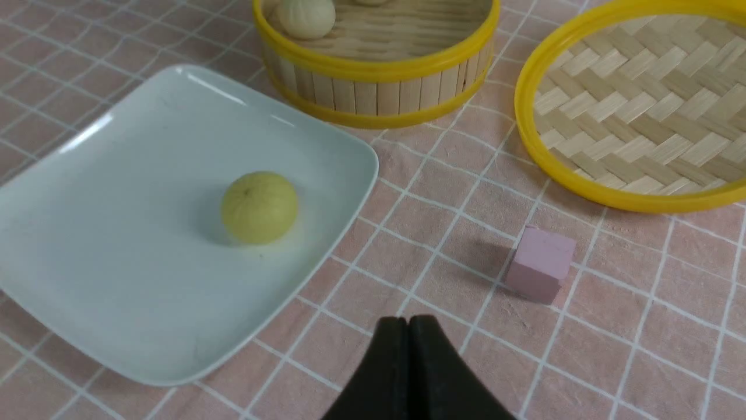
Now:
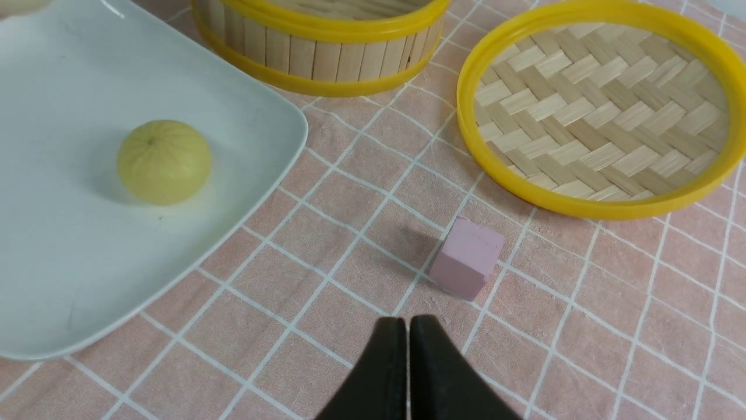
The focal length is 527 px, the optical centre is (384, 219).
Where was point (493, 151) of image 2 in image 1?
[558, 157]
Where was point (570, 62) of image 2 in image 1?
[626, 59]
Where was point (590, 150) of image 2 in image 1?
[656, 144]
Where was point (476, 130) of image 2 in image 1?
[538, 139]
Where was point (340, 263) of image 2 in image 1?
[420, 280]
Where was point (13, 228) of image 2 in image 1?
[144, 277]
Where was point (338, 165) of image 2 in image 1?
[409, 190]
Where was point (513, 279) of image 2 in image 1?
[590, 280]
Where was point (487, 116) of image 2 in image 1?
[548, 124]
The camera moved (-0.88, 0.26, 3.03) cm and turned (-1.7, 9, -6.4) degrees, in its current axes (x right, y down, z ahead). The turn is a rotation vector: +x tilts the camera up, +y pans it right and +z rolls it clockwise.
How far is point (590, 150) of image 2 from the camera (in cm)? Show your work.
Same point in image 1: (656, 144)
Lens distortion: small
Corrected for the turn = (656, 144) rotated by (1.7, -9, 6.4) degrees = (566, 158)
Parallax in x = 566 - 590 = -24 px
Pixels from centre = 566 - 384 = 182 px
Depth = (focal length * move right - pixels from centre * move ahead) / parallax = (527 * (-0.88) - 182 * 3.03) / (-24) = (-463.76 - 551.46) / (-24) = -1015.22 / (-24) = 42.3 cm
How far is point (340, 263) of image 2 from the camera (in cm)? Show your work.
Same point in image 1: (420, 280)
Lens distortion: small
Corrected for the turn = (420, 280) rotated by (1.7, -9, 6.4) degrees = (331, 263)
Parallax in x = 331 - 340 = -9 px, too small to triangulate
Estimated depth ≈ 34.4 cm
